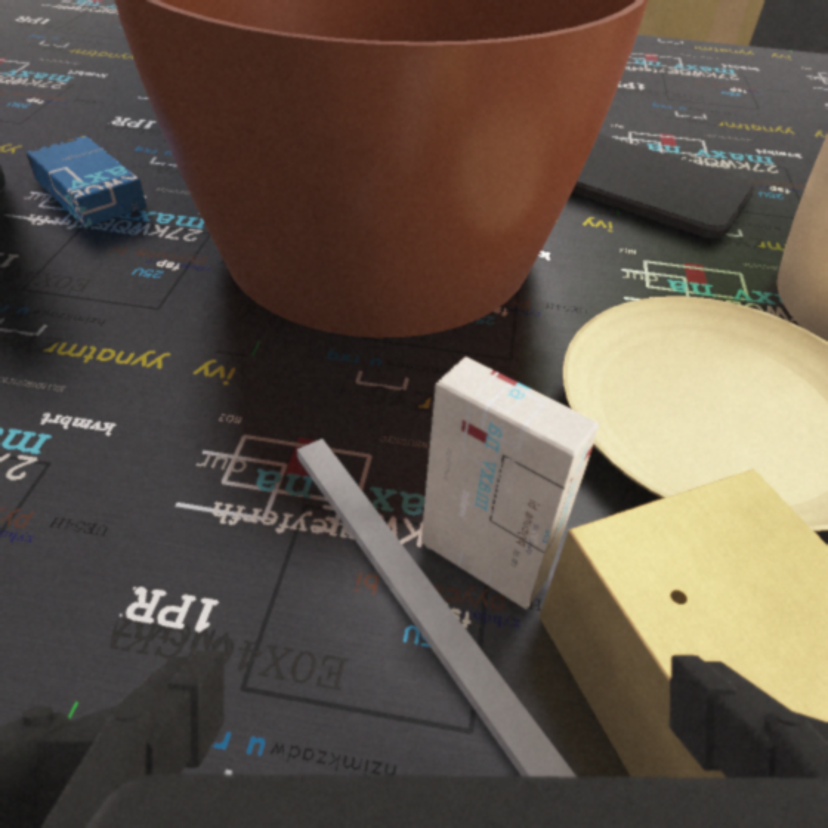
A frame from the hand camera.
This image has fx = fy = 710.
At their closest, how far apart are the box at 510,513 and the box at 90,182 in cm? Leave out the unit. 26.1
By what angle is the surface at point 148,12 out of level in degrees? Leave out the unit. 86
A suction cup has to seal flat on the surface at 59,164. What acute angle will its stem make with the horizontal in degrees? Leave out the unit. 90
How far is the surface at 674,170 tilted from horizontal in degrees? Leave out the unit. 0
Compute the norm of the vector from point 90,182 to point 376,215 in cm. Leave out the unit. 20.3
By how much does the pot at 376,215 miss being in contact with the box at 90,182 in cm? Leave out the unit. 4.5
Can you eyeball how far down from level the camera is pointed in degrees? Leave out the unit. 45
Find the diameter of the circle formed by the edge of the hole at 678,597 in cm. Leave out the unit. 0.4
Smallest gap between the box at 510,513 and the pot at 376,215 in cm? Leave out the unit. 8.3
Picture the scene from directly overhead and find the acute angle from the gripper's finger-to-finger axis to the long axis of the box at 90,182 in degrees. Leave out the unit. 48
